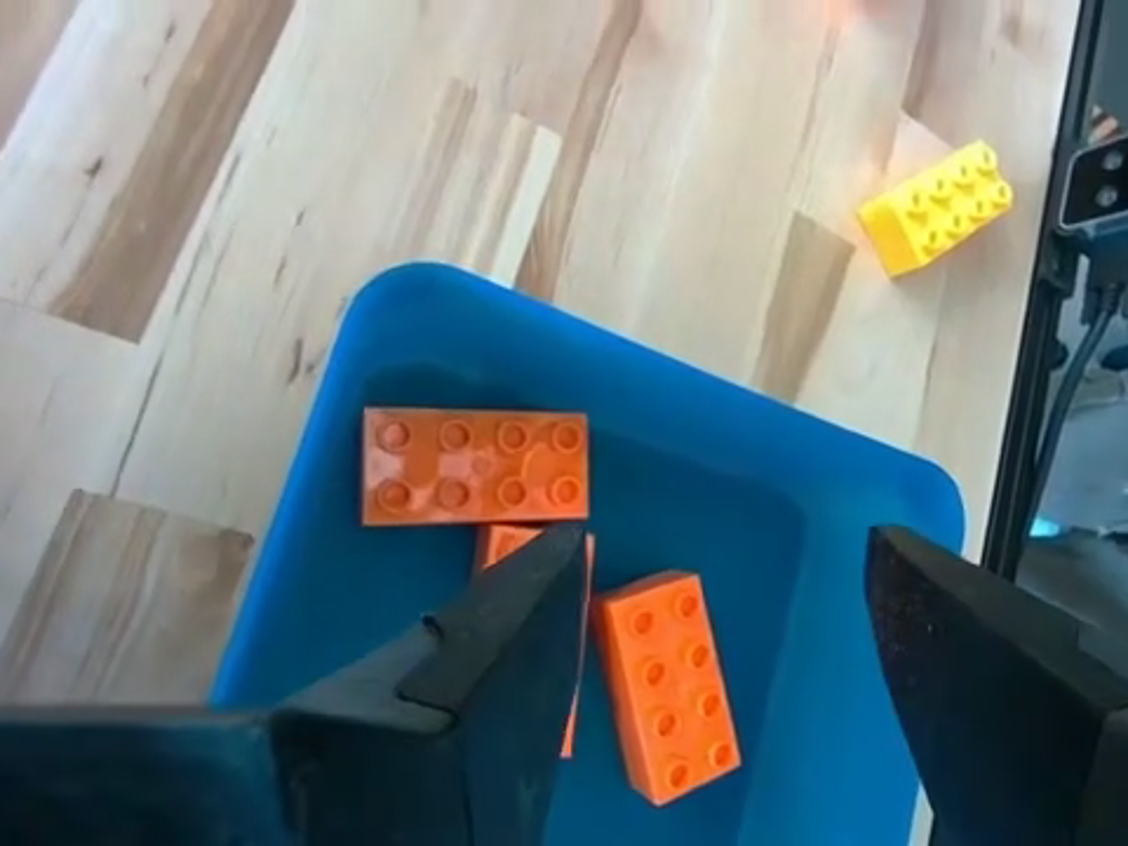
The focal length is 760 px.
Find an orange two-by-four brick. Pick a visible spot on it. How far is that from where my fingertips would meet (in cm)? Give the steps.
Where the fingertips would meet: at (740, 563), depth ≈ 11.0 cm
Orange two-by-four brick: at (677, 739), depth ≈ 23.3 cm
Ahead = object depth - fingertip depth = 23.3 - 11.0 = 12.3 cm
Right of the fingertips ≈ -0.8 cm
Down from the fingertips ≈ 7.6 cm
Total distance = sqrt(ahead^2 + right^2 + down^2) = sqrt(12.3^2 + (-0.8)^2 + 7.6^2) = 14.5 cm
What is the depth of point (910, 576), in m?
0.090
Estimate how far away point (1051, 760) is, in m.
0.065
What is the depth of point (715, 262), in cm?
28.1
